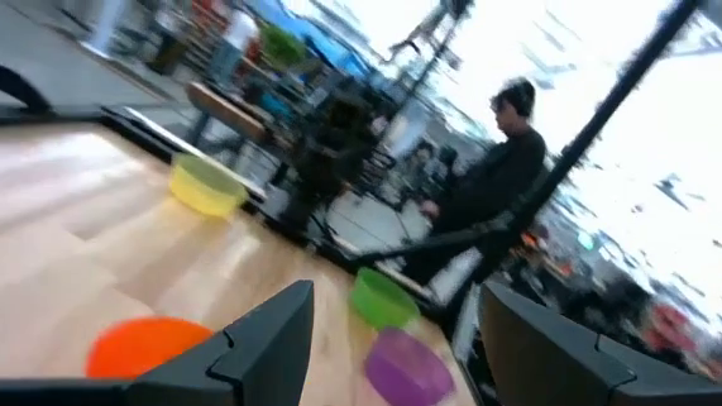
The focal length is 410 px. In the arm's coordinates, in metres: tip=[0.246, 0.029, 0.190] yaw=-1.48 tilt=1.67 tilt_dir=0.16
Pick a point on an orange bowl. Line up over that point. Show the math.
Orange bowl: pixel (149, 344)
Spot straight below the gripper: below the image
Error right in the image ≈ -0.083 m
Error up in the image ≈ 0.168 m
Image right, in the arm's axes = (cos(yaw), sin(yaw)) = (cos(-1.48), sin(-1.48)) = (0.091, -0.996)
Image up, in the arm's axes = (-sin(yaw), cos(yaw)) = (0.996, 0.091)
Move = error right × image right + error up × image up = -0.083 × (0.091, -0.996) + 0.168 × (0.996, 0.091) = (0.160, 0.098) m
Goal = tip + move = (0.246, 0.029) + (0.160, 0.098) = (0.406, 0.127) m
Length of the move = √(0.160² + 0.098²) = 0.188 m
Already lined up (within 0.02 m)? 0.188 ≥ 0.02, so no
